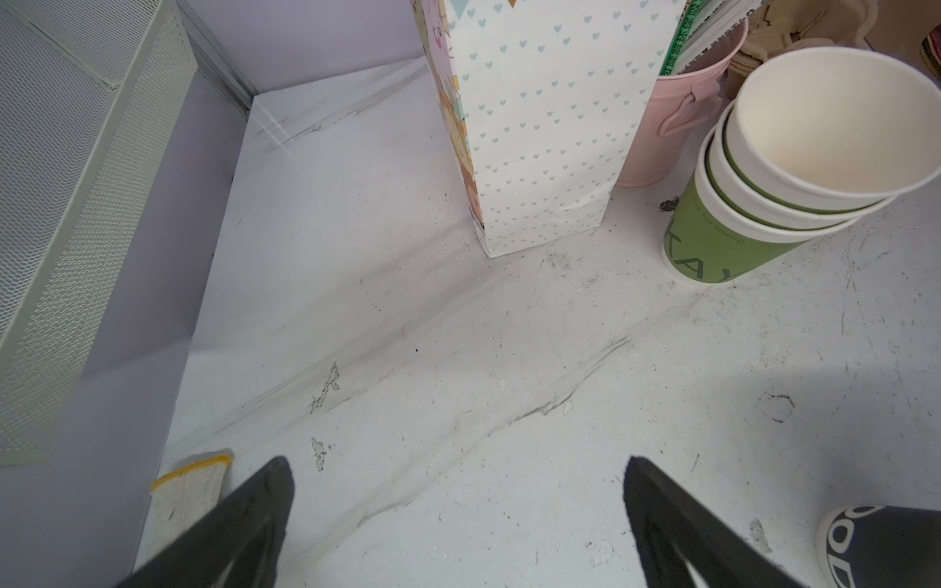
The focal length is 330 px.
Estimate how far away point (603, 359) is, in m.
0.281
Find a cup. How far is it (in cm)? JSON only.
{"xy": [834, 121], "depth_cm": 18.6}
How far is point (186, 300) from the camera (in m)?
0.386
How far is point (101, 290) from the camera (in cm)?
22.3
